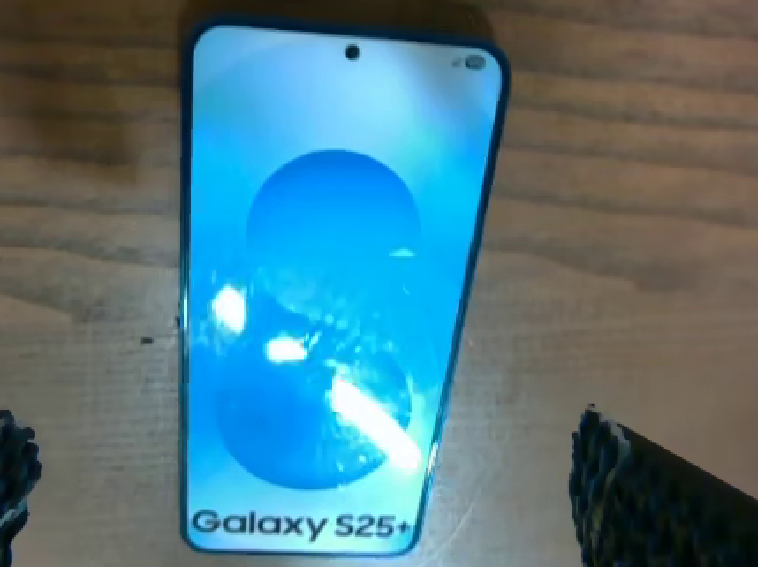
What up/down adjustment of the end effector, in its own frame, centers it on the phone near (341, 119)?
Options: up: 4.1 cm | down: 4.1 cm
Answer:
up: 4.1 cm
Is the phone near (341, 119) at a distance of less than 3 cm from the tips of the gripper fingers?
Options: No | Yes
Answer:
No
